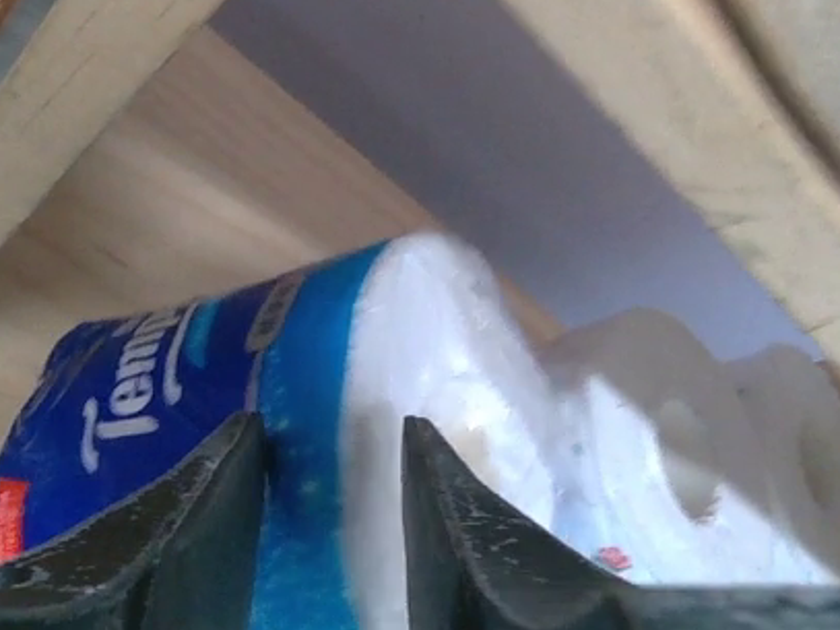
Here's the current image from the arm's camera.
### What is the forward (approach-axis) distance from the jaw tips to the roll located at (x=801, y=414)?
roughly 11.8 centimetres

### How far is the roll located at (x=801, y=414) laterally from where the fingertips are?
right 18.3 centimetres

